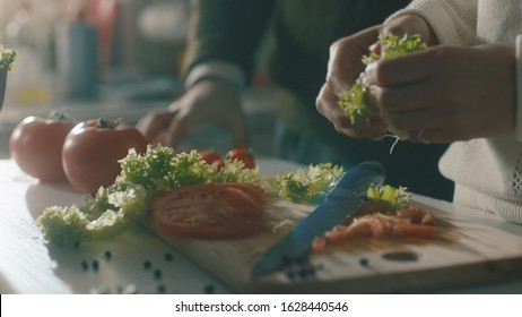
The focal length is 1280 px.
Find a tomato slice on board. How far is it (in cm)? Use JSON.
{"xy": [206, 212], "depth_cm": 100.9}
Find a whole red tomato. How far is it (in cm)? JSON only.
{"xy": [98, 152], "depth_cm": 121.7}
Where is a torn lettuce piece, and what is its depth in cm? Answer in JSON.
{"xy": [94, 216], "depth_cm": 108.1}
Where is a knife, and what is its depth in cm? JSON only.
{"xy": [321, 217], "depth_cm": 101.7}
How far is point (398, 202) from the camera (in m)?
1.077
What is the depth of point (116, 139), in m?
1.226
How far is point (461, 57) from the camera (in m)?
0.973
